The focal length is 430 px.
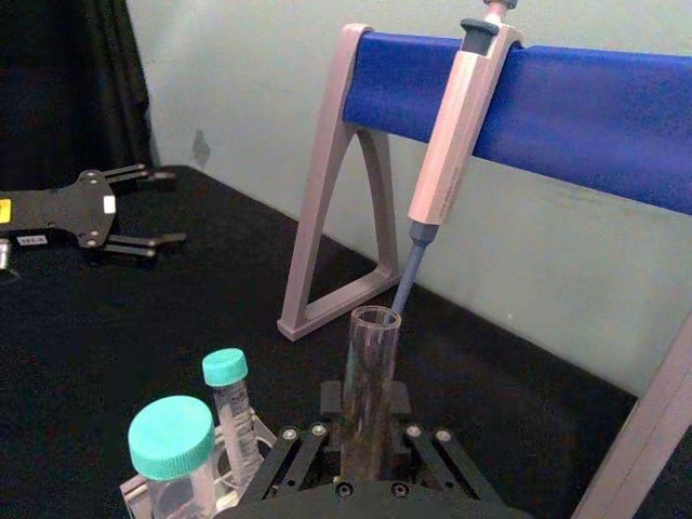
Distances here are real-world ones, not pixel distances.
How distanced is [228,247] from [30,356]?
0.826ft

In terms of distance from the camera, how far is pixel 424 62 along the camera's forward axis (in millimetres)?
288

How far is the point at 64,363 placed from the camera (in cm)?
38.0

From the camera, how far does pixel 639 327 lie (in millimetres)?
353

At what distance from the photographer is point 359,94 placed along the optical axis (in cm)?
33.0

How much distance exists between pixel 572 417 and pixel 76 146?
95.4 centimetres

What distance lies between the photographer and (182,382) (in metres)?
0.367

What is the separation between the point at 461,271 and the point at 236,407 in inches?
12.13

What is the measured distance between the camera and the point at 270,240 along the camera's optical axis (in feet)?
1.943

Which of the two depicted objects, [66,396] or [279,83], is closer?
[66,396]

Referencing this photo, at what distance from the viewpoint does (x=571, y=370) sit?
390 mm

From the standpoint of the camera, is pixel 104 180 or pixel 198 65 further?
pixel 198 65

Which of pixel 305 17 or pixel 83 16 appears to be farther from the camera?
pixel 83 16

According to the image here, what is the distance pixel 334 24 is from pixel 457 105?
0.298 meters

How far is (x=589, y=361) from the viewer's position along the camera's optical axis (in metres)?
0.393

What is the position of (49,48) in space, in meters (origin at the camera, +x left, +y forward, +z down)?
(0.532, 0.764, -0.384)

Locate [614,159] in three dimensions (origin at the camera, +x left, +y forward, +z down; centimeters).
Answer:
(-14.0, 21.8, -5.2)

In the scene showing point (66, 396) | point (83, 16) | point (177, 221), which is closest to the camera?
point (66, 396)

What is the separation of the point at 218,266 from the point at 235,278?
35mm

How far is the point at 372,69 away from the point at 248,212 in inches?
15.38

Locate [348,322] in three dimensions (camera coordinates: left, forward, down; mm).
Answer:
(-6, 446, 66)

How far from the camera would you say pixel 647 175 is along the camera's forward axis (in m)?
0.209

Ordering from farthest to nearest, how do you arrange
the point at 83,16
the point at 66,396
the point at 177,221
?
the point at 83,16 > the point at 177,221 > the point at 66,396
